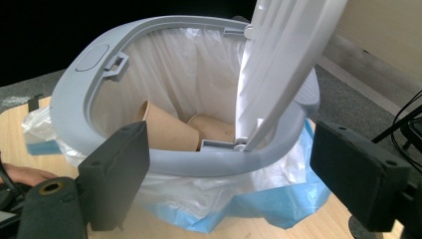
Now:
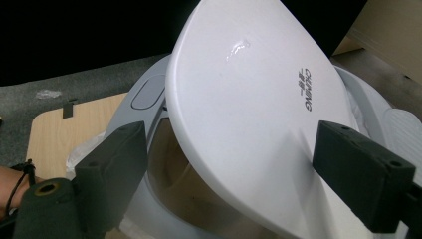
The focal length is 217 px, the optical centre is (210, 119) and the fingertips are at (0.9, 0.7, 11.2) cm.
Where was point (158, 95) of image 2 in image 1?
[100, 56]
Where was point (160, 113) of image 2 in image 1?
[102, 73]
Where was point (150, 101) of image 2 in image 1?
[93, 62]
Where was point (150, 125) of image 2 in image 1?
[90, 84]
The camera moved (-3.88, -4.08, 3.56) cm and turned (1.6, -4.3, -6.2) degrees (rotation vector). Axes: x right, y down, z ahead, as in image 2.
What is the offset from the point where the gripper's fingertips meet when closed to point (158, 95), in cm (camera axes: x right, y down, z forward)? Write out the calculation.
Same point in image 1: (100, 56)
Lens distortion: small
With the camera's turn undone = (100, 56) rotated by (-1.6, 4.3, 6.2) degrees = (127, 54)
Disparity in y = 54 - 95 = -41 px
Pixels from centre = 54 - 119 = -65 px
Depth = (focal length * move down - pixels from centre * move ahead) / disparity = (217 * (-4.08) - (-65) * 3.56) / (-41) = (-885.36 - (-231.4)) / (-41) = -653.96 / (-41) = 16.0 cm
Right of the camera = (x - centre x) * depth / focal length = (158 - 210) * 16.0 / 217 = -3.8 cm
Down from the camera = (y - centre y) * depth / focal length = (95 - 119) * 16.0 / 217 = -1.8 cm
Offset = (right, down, depth) - fingertips = (-3.8, -1.8, 16.0) - (0.9, 0.7, 11.2) = (-4.7, -2.5, 4.8) cm
If I closed now, would that point be between the fingertips? no
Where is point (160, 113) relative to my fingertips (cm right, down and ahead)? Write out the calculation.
Same point in image 1: (102, 73)
Lens distortion: small
With the camera's turn undone = (102, 73) rotated by (-1.6, 4.3, 6.2) degrees = (127, 71)
Disparity in y = 71 - 113 = -42 px
Pixels from centre = 71 - 119 = -48 px
Depth = (focal length * move down - pixels from centre * move ahead) / disparity = (217 * (-4.08) - (-48) * 3.56) / (-42) = (-885.36 - (-170.88)) / (-42) = -714.48 / (-42) = 17.0 cm
Right of the camera = (x - centre x) * depth / focal length = (160 - 210) * 17.0 / 217 = -3.9 cm
Down from the camera = (y - centre y) * depth / focal length = (113 - 119) * 17.0 / 217 = -0.5 cm
Offset = (right, down, depth) - fingertips = (-3.9, -0.5, 17.0) - (0.9, 0.7, 11.2) = (-4.8, -1.2, 5.8) cm
If I closed now, would that point be between the fingertips? no
